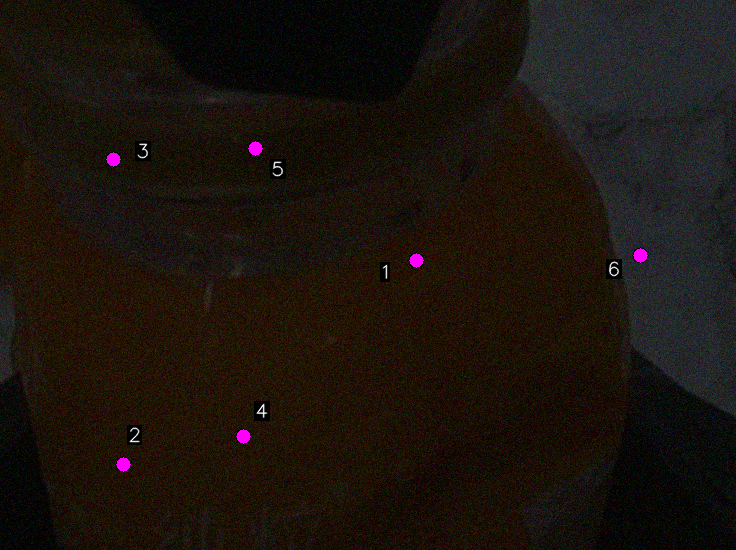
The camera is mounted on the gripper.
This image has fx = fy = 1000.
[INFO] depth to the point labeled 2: 7.5cm
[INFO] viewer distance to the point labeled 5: 6.3cm
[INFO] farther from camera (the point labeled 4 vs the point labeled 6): the point labeled 6
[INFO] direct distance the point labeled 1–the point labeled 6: 20.8cm
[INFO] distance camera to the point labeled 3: 6.4cm
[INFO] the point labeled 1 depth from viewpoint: 7.2cm
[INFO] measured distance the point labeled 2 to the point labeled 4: 1.0cm
